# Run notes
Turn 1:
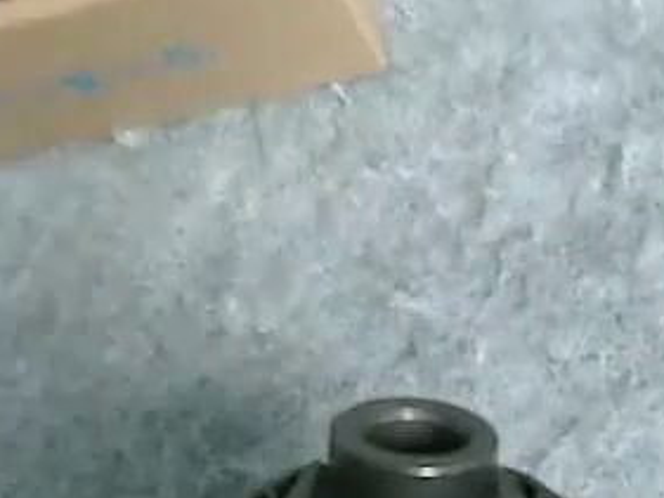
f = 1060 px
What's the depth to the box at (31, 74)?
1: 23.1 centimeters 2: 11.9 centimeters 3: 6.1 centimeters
1
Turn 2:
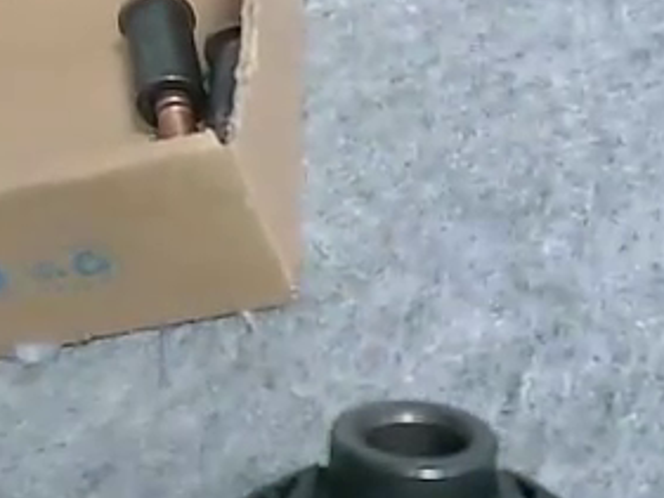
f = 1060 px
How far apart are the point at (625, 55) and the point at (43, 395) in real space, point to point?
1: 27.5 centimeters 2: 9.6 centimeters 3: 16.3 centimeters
3
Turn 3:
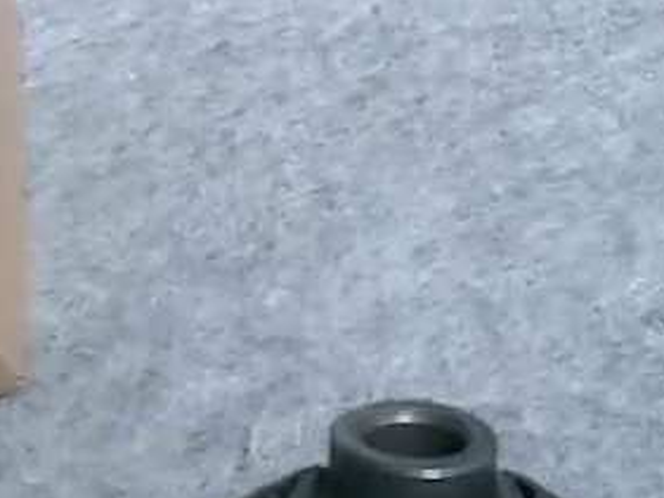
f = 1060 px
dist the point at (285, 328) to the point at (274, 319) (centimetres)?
0.4 centimeters
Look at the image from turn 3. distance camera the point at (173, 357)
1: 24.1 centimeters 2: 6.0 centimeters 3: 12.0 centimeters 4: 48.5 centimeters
1
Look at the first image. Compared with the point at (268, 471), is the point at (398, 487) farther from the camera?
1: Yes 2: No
2
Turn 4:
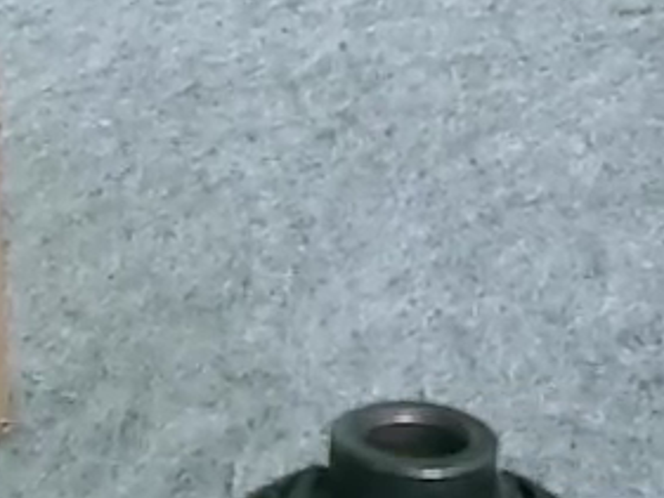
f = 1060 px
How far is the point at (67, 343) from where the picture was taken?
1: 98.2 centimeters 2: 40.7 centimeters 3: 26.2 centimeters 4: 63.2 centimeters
3
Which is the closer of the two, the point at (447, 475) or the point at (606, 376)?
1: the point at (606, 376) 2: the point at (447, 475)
2
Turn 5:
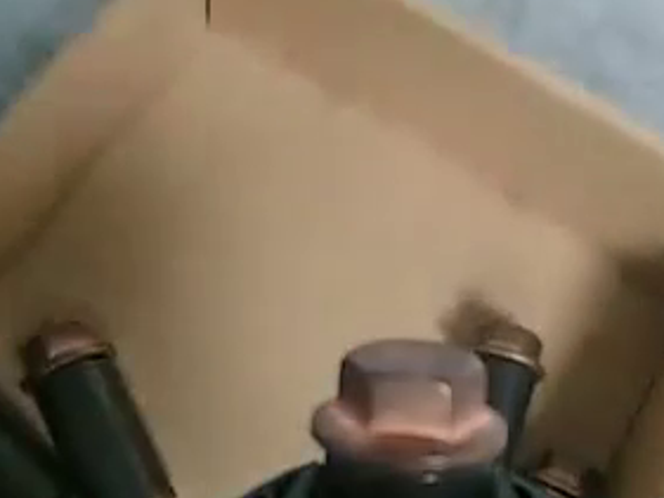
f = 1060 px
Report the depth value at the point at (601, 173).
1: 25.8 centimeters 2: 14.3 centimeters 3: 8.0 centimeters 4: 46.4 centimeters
1
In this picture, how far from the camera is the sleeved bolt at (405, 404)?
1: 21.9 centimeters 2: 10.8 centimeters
2
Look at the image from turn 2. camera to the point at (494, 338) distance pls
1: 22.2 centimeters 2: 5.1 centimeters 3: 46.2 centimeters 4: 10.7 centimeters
1
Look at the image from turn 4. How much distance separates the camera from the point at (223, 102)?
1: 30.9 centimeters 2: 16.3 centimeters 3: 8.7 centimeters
1
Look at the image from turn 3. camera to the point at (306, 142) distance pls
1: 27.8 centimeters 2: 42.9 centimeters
1
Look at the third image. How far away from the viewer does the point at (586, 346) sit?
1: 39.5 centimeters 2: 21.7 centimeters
2
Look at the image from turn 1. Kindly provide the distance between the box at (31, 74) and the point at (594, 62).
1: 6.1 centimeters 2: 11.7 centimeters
2
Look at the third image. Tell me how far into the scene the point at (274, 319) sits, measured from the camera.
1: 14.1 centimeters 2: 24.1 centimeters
2
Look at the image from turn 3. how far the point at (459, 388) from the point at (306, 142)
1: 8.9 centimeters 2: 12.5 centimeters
1
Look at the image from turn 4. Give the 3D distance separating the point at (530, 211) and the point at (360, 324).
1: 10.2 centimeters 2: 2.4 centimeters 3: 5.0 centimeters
3
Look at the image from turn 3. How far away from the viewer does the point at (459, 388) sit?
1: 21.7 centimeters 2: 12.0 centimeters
1
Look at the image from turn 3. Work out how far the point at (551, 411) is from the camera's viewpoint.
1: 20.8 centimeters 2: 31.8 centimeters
1
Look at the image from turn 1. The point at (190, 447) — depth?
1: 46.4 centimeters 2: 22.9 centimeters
2
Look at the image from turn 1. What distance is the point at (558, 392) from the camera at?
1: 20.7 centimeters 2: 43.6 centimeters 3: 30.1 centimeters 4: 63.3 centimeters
1
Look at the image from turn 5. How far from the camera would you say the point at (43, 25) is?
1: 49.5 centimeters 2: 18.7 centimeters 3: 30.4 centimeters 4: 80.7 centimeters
3
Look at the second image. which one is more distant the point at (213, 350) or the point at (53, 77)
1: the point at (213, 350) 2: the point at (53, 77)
2
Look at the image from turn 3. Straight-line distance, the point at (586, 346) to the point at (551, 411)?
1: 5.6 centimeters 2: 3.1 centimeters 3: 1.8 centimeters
3
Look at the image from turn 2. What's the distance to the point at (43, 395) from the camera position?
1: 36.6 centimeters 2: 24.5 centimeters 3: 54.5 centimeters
2
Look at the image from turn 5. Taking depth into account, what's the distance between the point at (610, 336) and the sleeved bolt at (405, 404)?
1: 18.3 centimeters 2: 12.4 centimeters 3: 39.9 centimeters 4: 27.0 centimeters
1
